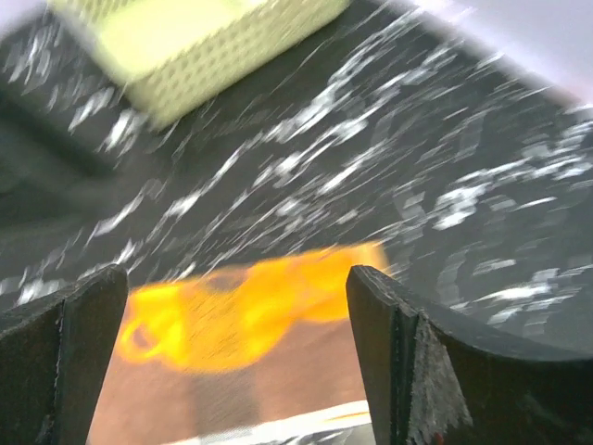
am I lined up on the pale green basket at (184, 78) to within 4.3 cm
no
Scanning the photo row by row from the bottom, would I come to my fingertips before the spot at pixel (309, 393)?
no
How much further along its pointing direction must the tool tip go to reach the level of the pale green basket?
roughly 28.8 cm
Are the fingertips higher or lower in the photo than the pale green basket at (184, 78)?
lower
